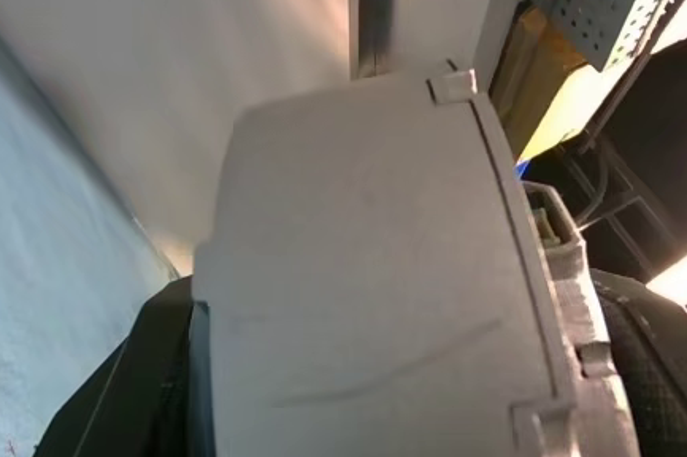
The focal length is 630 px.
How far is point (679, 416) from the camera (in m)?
0.063
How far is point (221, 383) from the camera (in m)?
0.064
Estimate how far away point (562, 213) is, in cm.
7.3
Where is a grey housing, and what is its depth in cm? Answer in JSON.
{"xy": [424, 451], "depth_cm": 6.1}
